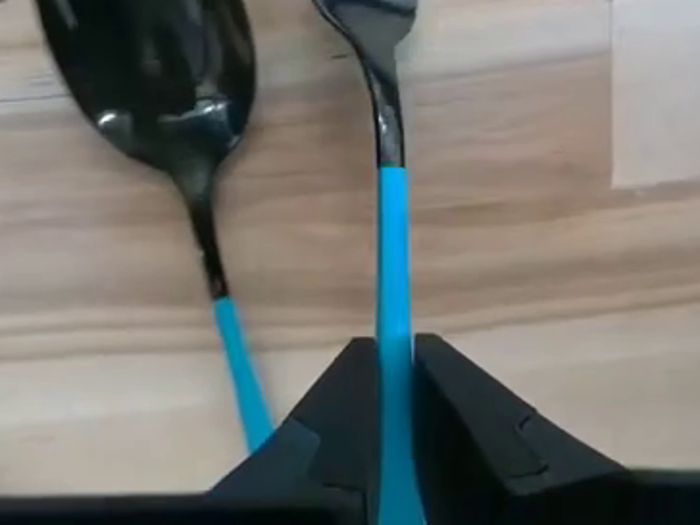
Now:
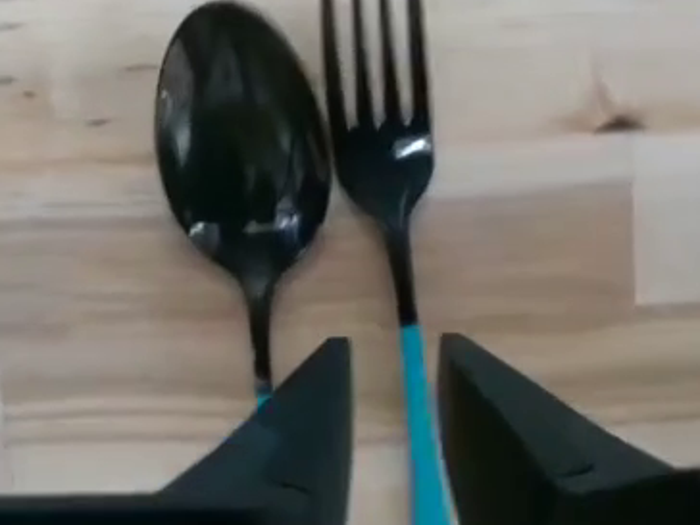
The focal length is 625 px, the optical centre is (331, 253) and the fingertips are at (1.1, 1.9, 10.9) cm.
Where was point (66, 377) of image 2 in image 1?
out of view
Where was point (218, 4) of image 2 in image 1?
out of view
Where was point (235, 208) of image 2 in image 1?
[146, 96]
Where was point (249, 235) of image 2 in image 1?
[166, 127]
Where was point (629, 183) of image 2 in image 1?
[608, 50]
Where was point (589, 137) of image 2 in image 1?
out of view
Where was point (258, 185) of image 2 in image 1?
[169, 67]
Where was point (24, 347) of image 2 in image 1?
out of view
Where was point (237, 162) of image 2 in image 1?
[139, 41]
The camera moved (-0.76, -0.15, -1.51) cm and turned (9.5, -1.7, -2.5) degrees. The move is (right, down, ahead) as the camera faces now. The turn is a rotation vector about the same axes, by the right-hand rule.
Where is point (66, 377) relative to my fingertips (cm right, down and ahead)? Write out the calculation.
Match in image 1: out of view, so can't triangulate
Depth by eye ≈ 16.3 cm
Right of the camera = (x - centre x) * depth / focal length = (66 - 331) * 16.3 / 625 = -6.9 cm
Down from the camera = (y - centre y) * depth / focal length = (377 - 253) * 16.3 / 625 = 3.2 cm
Offset = (right, down, depth) - fingertips = (-6.9, 3.2, 16.3) - (1.1, 1.9, 10.9) = (-8.0, 1.3, 5.4) cm
Between the fingers? no
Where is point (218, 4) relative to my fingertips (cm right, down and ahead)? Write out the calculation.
Match in image 1: out of view, so can't triangulate
Depth by eye ≈ 14.2 cm
Right of the camera = (x - centre x) * depth / focal length = (218 - 331) * 14.2 / 625 = -2.6 cm
Down from the camera = (y - centre y) * depth / focal length = (4 - 253) * 14.2 / 625 = -5.7 cm
Offset = (right, down, depth) - fingertips = (-2.6, -5.7, 14.2) - (1.1, 1.9, 10.9) = (-3.7, -7.6, 3.3) cm
Between the fingers? no
